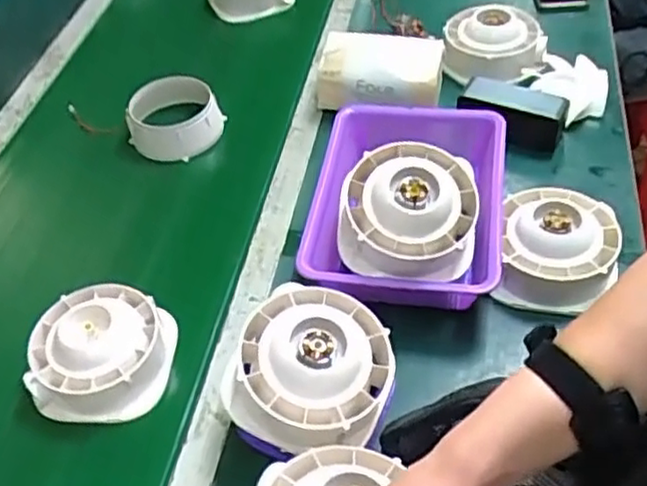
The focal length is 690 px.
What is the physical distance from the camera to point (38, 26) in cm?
128.1

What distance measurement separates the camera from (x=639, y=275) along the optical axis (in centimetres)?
38.4

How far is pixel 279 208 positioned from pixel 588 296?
36.5cm

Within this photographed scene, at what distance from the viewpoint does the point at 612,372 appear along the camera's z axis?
37.4 cm

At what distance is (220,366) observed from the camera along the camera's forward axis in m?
0.696

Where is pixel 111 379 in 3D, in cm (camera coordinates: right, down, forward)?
(-20.2, 12.9, 65.5)

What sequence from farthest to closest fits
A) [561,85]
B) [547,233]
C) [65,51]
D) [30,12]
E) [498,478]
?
[30,12]
[65,51]
[561,85]
[547,233]
[498,478]

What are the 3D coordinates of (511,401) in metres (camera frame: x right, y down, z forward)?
(0.099, 0.083, 0.367)

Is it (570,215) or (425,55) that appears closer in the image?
(570,215)

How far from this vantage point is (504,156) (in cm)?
85.1

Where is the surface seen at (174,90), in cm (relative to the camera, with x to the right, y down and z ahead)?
(-20.7, -21.2, 95.9)

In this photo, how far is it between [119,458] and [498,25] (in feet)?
2.452

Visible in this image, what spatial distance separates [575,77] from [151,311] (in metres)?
0.614

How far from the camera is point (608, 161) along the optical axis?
2.747ft

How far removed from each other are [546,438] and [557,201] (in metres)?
0.416

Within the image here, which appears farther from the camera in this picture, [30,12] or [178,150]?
[30,12]

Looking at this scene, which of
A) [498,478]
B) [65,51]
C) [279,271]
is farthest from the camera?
[65,51]

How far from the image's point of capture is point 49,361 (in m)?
0.669

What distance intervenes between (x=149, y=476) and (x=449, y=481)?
0.482 meters

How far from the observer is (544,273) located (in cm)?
68.5

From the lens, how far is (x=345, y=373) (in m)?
0.563

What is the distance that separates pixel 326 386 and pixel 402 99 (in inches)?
19.78

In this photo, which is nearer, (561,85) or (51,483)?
(51,483)
